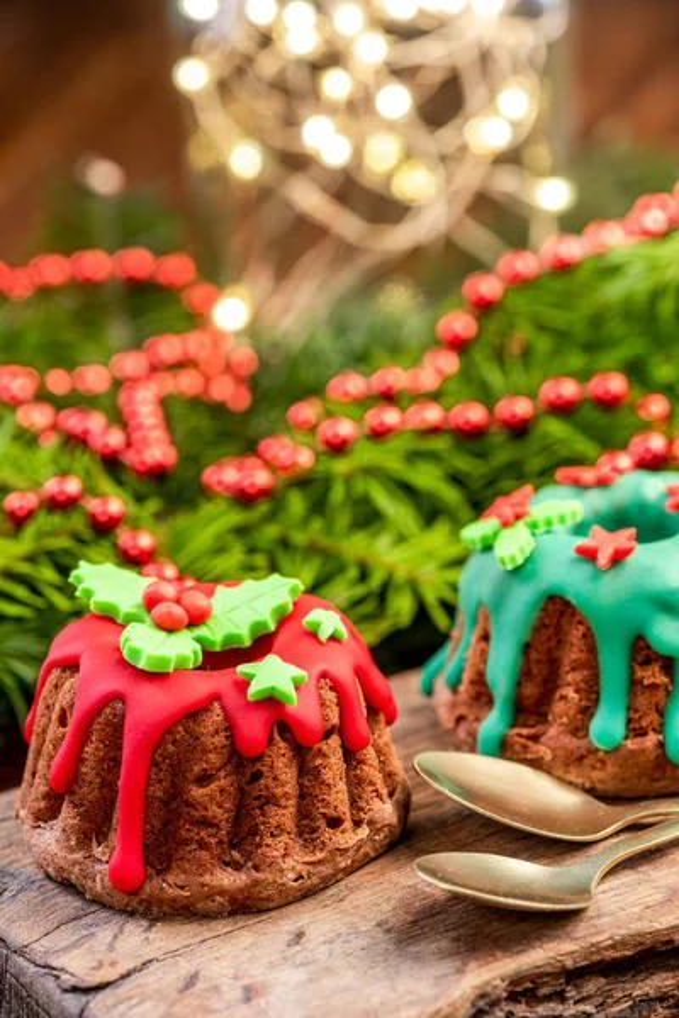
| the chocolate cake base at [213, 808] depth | 0.44 m |
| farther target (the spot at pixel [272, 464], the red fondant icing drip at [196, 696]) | The spot at pixel [272, 464] |
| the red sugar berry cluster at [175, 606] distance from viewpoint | 0.45 m |
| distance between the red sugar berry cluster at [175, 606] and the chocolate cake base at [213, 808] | 0.04 m |
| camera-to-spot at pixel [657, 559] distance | 0.47 m |
